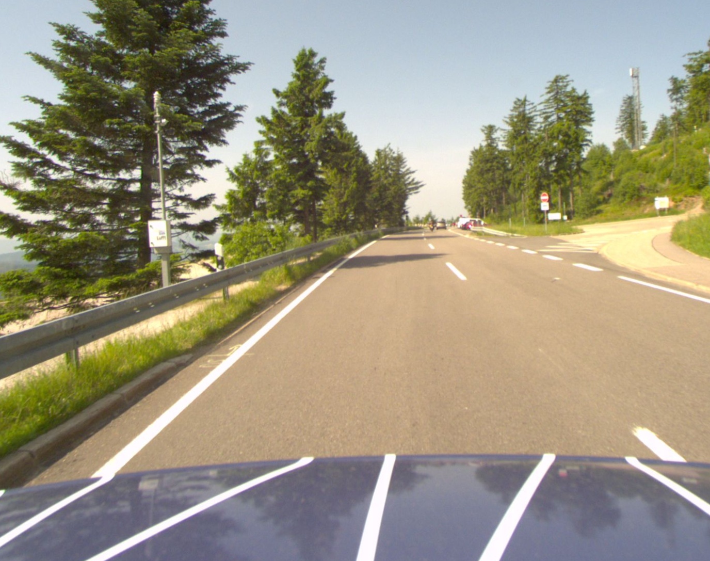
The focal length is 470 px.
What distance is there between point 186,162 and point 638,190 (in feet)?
202

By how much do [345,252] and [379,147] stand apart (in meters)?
53.9

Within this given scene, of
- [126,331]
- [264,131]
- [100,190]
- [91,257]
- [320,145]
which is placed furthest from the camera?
[264,131]

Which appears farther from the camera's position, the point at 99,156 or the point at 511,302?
the point at 99,156

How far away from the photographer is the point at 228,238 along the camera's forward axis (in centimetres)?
2481

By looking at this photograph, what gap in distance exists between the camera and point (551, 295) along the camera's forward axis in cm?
917

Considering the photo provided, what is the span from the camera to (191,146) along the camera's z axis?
15692mm

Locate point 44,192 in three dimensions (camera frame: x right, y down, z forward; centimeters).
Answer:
(-840, -244, 1329)

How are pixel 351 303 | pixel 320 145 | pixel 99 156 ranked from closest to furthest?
pixel 351 303
pixel 99 156
pixel 320 145

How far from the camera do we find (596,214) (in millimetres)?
59839

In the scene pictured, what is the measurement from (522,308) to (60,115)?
39.2ft

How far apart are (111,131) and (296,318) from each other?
8.32 m

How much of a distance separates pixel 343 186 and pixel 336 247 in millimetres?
30046

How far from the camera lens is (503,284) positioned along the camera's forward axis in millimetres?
10871

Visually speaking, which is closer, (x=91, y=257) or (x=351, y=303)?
(x=351, y=303)

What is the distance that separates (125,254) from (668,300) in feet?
49.2

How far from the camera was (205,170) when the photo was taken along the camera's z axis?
1557 cm

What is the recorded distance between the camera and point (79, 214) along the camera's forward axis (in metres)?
15.3

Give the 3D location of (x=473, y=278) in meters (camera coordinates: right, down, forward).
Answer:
(3.09, -0.06, 12.02)

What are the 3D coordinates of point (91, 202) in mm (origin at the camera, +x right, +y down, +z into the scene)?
(-8342, -2563, 15512)

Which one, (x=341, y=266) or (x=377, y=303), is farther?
(x=341, y=266)

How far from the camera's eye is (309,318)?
8.28 meters

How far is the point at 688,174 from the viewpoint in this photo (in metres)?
58.4
